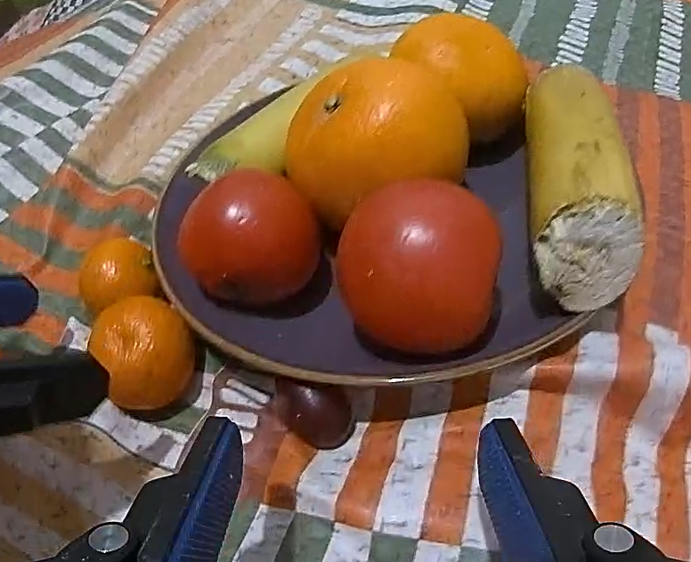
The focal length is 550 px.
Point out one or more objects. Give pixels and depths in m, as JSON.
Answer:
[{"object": "dark purple plate", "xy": [282, 346], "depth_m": 0.165}, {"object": "small dark red fruit", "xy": [316, 409], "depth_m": 0.158}]

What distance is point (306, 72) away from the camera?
297 mm

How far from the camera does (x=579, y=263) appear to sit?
145 millimetres

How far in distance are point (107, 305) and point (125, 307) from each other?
0.060 feet

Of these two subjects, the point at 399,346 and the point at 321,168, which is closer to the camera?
the point at 399,346

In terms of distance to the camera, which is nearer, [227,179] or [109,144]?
[227,179]

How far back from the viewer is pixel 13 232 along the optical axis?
0.840 ft

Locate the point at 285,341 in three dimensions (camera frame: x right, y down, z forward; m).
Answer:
(-0.018, 0.018, 0.168)

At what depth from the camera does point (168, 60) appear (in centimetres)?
29.8

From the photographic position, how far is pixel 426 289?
0.14 m

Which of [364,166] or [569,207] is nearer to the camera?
[569,207]

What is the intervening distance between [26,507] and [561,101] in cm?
23.2

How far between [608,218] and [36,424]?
0.16 metres

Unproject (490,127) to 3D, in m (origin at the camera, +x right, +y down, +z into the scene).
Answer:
(0.060, -0.064, 0.219)

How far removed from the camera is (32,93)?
1.061ft

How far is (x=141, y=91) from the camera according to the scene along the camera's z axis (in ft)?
0.93

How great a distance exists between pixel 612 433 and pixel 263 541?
10.9 centimetres

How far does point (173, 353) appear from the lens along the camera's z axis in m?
0.17
